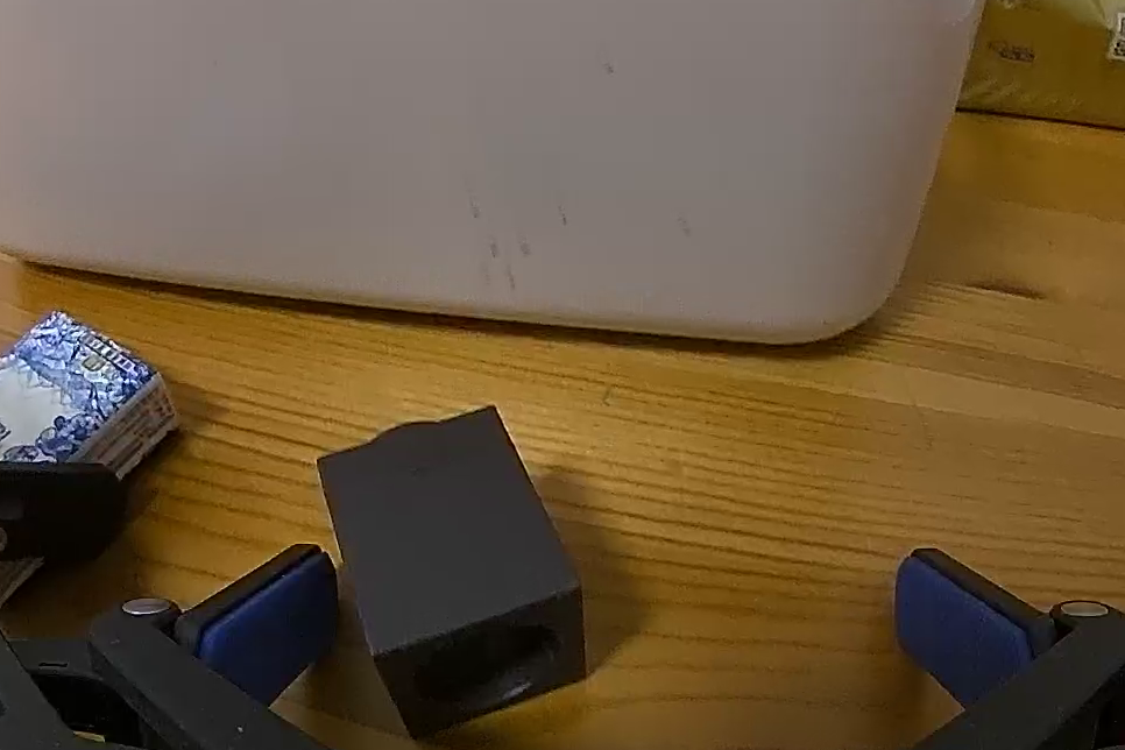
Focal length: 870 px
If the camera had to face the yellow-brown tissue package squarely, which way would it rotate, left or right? Right
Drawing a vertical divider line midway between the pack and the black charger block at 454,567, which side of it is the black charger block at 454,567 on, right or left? Right
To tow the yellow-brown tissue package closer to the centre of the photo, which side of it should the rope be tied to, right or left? Left
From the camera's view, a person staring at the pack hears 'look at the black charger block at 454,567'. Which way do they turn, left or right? Right
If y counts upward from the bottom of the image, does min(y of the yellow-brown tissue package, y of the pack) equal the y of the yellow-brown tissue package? No
